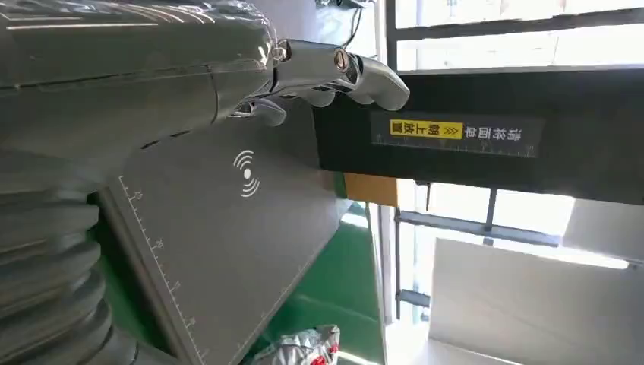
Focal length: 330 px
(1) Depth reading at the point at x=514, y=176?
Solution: 15.9 inches
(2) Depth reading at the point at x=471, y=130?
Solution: 16.0 inches
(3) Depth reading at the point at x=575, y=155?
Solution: 14.3 inches
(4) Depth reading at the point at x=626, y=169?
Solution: 13.7 inches
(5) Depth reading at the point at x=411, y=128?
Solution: 17.6 inches
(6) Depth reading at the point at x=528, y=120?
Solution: 14.6 inches
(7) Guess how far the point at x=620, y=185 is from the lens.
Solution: 14.0 inches
